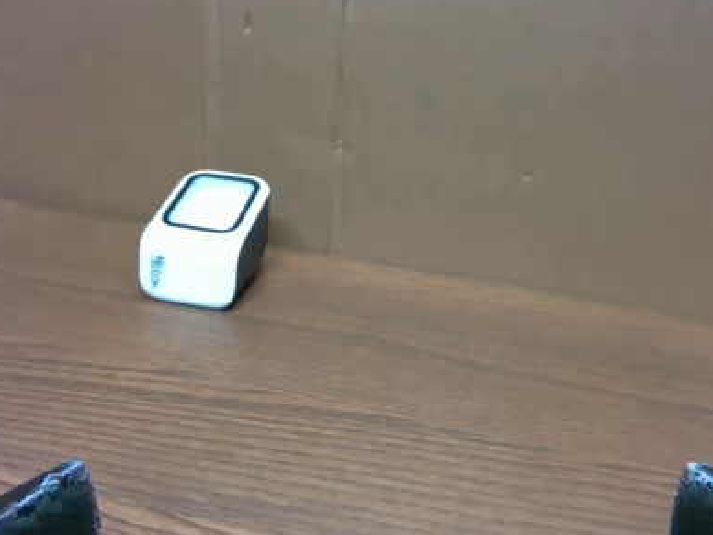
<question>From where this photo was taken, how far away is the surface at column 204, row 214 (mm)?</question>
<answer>546 mm.</answer>
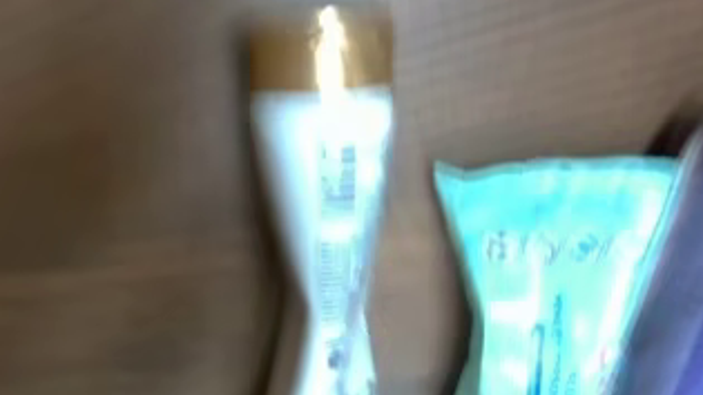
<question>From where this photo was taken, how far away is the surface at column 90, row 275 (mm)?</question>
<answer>275 mm.</answer>
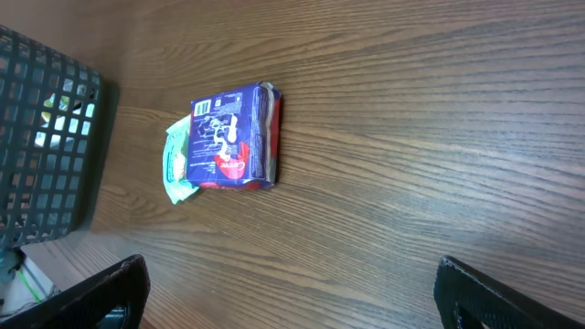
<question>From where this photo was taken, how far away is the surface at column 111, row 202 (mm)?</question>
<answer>586 mm.</answer>
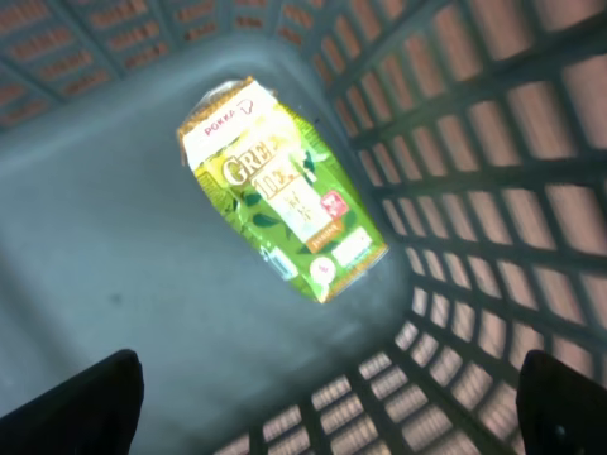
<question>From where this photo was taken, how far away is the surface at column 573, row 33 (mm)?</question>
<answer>103 mm.</answer>
